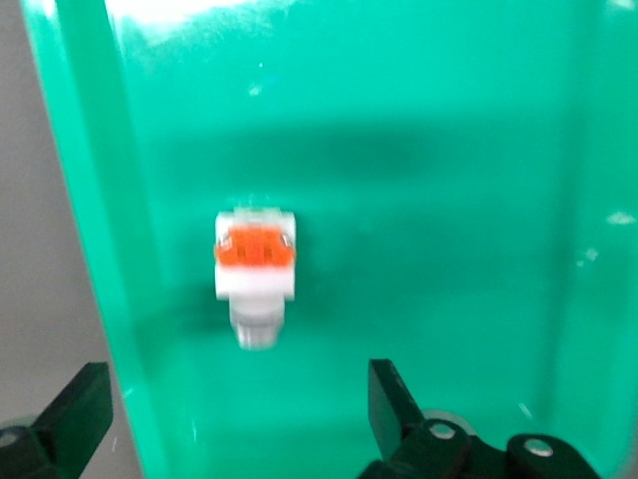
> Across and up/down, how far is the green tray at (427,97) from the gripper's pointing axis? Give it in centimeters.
Right 8 cm; up 12 cm.
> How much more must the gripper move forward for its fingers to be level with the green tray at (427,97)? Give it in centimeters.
6 cm.
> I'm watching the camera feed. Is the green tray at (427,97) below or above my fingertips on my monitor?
Above.
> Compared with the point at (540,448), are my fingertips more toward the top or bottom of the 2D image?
Top.
